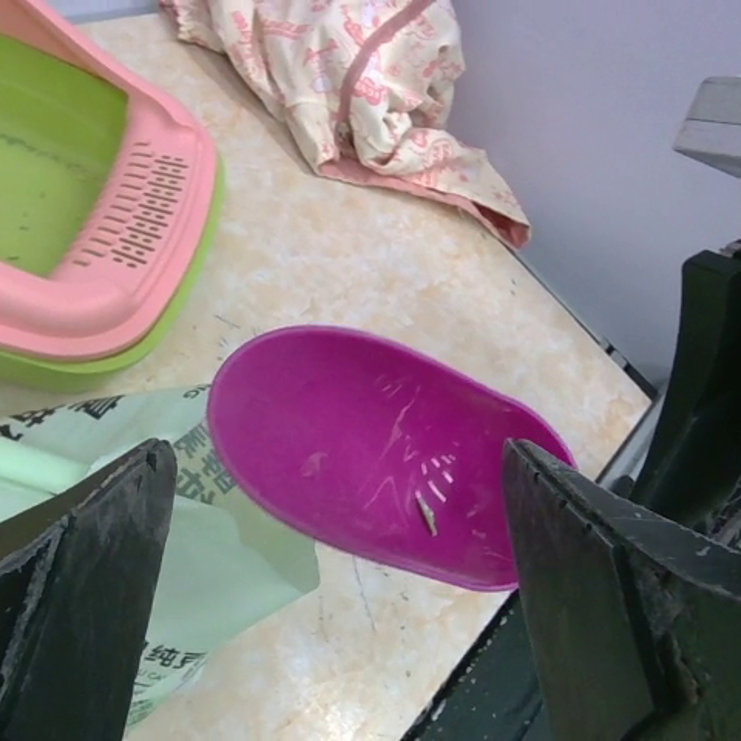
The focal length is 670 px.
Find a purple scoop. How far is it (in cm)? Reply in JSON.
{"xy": [360, 436], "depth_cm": 19.6}
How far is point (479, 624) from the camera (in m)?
0.53
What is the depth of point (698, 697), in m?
0.07
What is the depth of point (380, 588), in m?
0.51
